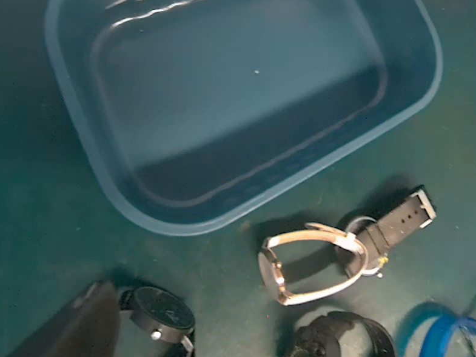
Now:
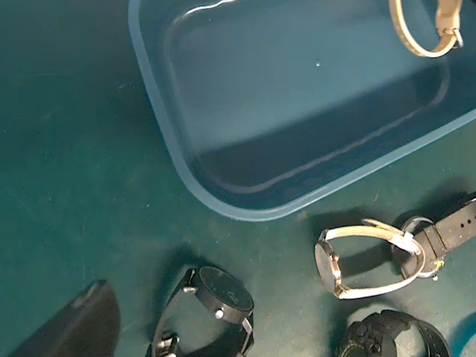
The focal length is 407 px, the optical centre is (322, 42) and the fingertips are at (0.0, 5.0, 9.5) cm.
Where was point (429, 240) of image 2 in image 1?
[371, 238]
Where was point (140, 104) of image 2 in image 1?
[63, 123]
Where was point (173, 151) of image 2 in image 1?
[99, 171]
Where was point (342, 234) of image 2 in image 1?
[286, 240]
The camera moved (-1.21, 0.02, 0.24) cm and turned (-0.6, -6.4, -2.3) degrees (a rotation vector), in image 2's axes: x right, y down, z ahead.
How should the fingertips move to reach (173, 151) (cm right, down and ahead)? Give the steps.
Same point in image 1: (99, 171)
Lens distortion: small
Corrected for the turn = (99, 171) rotated by (0.6, 6.4, 2.3) degrees = (151, 152)
Disparity in x = 151 - 173 = -22 px
Pixels from centre = 151 - 322 = -171 px
Depth = (focal length · move right - pixels from centre · move ahead) / disparity = (407 · (-1.21) - (-171) · 0.24) / (-22) = (-492.47 - (-41.04)) / (-22) = -451.43 / (-22) = 20.5 cm
Right of the camera ≈ -7.5 cm
Down from the camera ≈ 5.1 cm
From the fingertips = (right, down, depth) - fingertips = (-7.5, 5.1, 20.5) - (0.0, 5.0, 9.5) = (-7.5, 0.1, 11.0) cm
Is that point where the fingertips would close? no
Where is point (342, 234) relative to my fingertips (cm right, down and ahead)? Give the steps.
Same point in image 1: (286, 240)
Lens distortion: small
Corrected for the turn = (286, 240) rotated by (0.6, 6.4, 2.3) degrees = (324, 233)
Disparity in x = 324 - 342 = -18 px
Pixels from centre = 324 - 322 = 2 px
Depth = (focal length · move right - pixels from centre · move ahead) / disparity = (407 · (-1.21) - 2 · 0.24) / (-18) = (-492.47 - 0.48) / (-18) = -492.95 / (-18) = 27.4 cm
Right of the camera ≈ 1.4 cm
Down from the camera ≈ 12.0 cm
From the fingertips = (right, down, depth) - fingertips = (1.4, 12.0, 27.4) - (0.0, 5.0, 9.5) = (1.4, 7.0, 17.9) cm
Is that point where the fingertips would close? no
